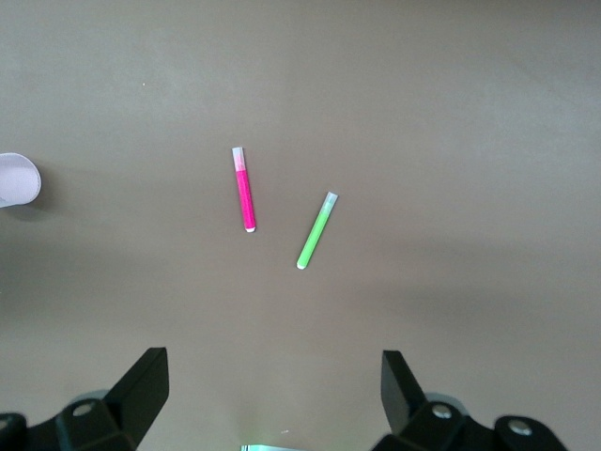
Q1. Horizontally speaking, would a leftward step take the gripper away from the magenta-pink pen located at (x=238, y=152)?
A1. No.

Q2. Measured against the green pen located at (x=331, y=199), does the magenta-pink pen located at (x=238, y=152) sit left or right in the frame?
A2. Left.

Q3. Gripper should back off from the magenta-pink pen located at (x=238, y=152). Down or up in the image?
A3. Down.

